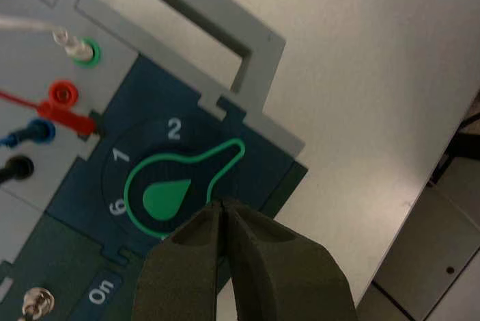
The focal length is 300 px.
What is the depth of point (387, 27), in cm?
23.6
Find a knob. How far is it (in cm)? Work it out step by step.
Position in the image: (175, 191)
Edges: (130, 218), (219, 144)
Size in the image = √((219 − 130)² + (218 − 144)²) = 116 px
Physical size ≈ 5.9 cm
Distance from the camera = focal length × physical size / size in the image = 300 × 5.9 / 116 = 15.3 cm
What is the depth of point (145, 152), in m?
0.156
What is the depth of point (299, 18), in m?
0.231
